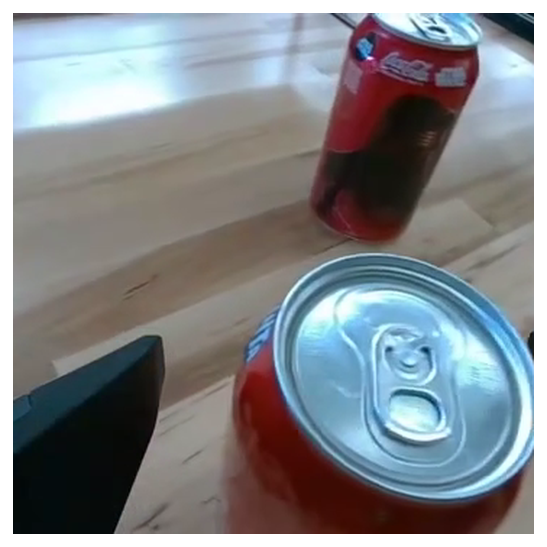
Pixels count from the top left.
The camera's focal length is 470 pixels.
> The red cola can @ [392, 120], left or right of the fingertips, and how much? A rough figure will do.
right by 34 mm
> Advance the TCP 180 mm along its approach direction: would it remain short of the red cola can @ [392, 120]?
no
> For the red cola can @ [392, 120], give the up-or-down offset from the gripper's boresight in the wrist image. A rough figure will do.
up by 49 mm
